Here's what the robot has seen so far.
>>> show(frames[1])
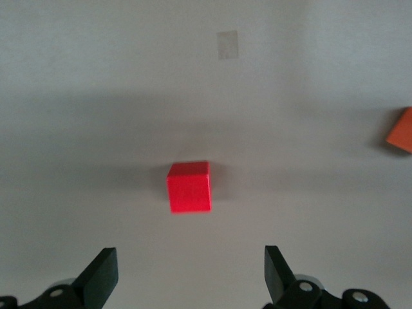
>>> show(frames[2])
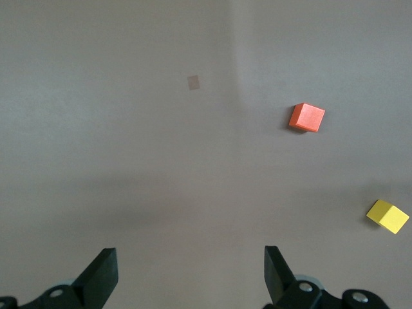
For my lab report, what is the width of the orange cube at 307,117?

62 millimetres

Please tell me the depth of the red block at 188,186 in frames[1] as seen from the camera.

292 millimetres

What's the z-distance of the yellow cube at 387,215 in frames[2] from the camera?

550 millimetres

